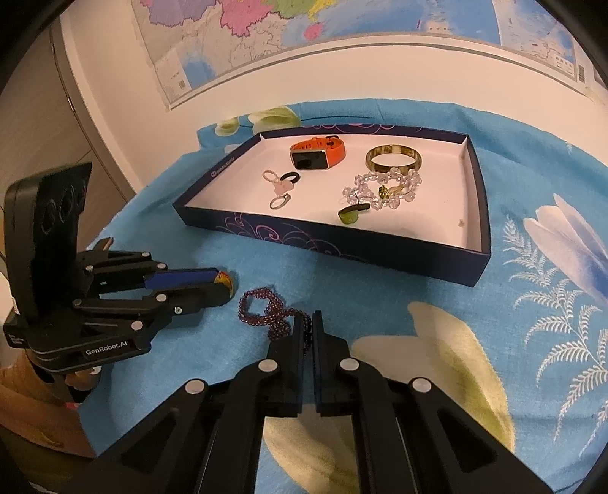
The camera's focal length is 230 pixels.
(1) I'm trying to figure out if the surface at (292, 190) or the dark blue tray at (342, 243) is closer to the camera. Which? Tell me briefly.
Solution: That would be the dark blue tray at (342, 243).
(2) Let me know the depth of the surface at (417, 434). Tell me briefly.
Solution: The surface at (417, 434) sits about 5.0 centimetres away.
(3) Estimate the distance from the camera to the surface at (249, 374). Tell me briefly.
Solution: The depth is 7.2 centimetres.
